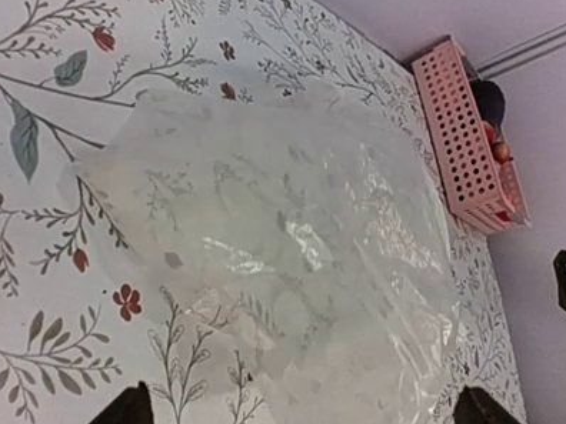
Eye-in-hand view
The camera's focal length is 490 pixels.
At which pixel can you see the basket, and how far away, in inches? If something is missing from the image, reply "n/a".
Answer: 462,134, 26.4 in
